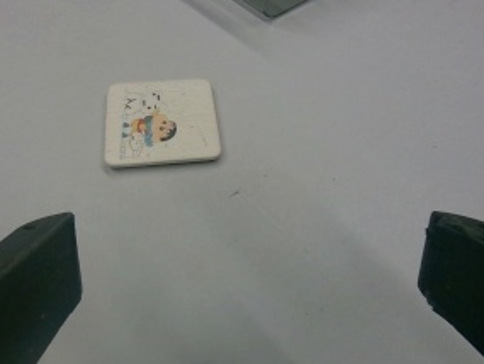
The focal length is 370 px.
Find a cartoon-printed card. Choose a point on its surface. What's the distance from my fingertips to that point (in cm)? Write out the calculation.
Where the fingertips would meet: pixel (245, 224), depth ≈ 11.2 cm
Cartoon-printed card: pixel (160, 121), depth ≈ 19.3 cm
Forward = object depth - fingertip depth = 19.3 - 11.2 = 8.1 cm
Right of the fingertips ≈ -3.8 cm
Down from the fingertips ≈ -4.9 cm
Straight-line distance = sqrt(forward^2 + right^2 + down^2) = sqrt(8.1^2 + (-3.8)^2 + (-4.9)^2) = 10.2 cm
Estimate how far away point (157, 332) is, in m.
0.14
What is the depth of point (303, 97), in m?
0.21
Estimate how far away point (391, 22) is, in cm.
25.1
